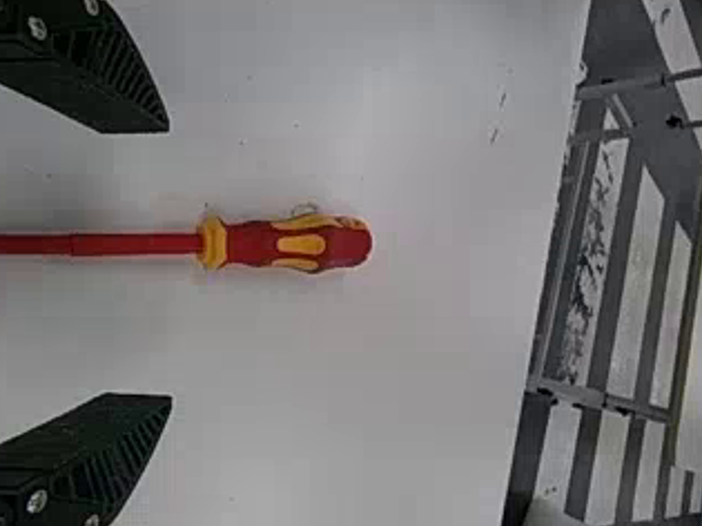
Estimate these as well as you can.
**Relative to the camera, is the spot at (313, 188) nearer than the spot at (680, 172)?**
yes

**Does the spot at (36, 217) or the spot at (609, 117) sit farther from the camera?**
the spot at (609, 117)

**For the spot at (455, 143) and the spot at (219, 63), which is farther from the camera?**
the spot at (455, 143)

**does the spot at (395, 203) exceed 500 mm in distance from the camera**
no

